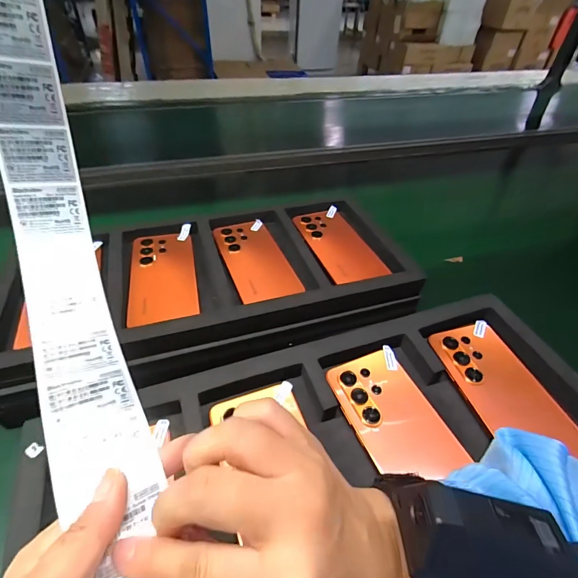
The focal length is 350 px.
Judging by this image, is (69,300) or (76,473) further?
(69,300)

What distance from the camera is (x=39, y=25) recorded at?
21.3 centimetres

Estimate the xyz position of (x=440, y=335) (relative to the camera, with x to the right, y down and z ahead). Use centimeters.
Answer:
(16.4, 5.1, 38.3)

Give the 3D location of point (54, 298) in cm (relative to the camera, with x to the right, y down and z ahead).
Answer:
(-15.6, 0.6, 23.4)

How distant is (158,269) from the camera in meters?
0.445

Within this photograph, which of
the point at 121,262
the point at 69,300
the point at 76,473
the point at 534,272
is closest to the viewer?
the point at 76,473

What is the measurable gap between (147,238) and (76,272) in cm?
24.6

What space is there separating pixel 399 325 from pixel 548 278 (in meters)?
0.769

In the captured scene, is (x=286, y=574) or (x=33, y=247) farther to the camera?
(x=33, y=247)

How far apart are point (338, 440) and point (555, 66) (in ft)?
5.727

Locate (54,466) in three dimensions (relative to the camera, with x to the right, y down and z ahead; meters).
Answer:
(-0.110, 0.083, 0.165)

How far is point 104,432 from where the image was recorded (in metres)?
0.179

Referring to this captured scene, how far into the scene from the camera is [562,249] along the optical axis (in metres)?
0.865

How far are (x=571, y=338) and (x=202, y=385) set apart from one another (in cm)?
91.3

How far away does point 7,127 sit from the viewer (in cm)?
22.8

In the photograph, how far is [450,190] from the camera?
5.839 ft

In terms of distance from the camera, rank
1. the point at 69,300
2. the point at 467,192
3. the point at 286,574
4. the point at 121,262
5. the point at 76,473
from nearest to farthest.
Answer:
the point at 286,574 < the point at 76,473 < the point at 69,300 < the point at 121,262 < the point at 467,192

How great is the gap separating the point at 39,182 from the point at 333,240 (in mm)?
353

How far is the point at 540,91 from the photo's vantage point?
140.3cm

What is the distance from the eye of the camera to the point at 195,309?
39.9 cm

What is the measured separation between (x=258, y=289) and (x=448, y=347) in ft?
0.722

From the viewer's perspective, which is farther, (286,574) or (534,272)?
(534,272)

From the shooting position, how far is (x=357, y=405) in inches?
12.80
